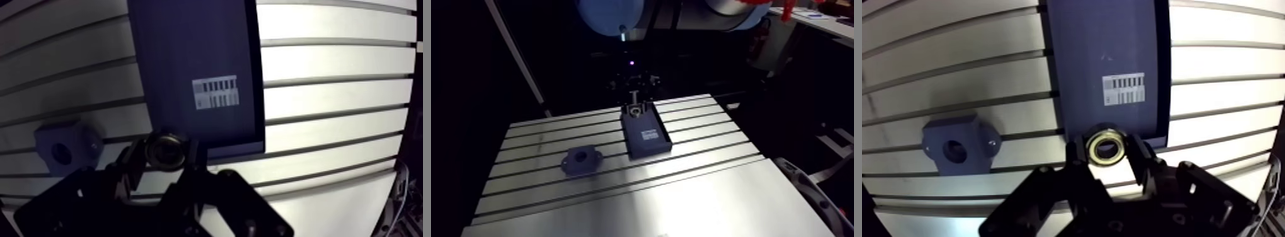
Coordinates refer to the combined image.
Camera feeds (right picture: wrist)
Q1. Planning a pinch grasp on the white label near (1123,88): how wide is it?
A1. about 35 millimetres

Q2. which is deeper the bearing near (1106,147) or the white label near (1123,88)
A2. the white label

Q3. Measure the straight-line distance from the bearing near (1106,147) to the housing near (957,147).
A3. about 208 millimetres

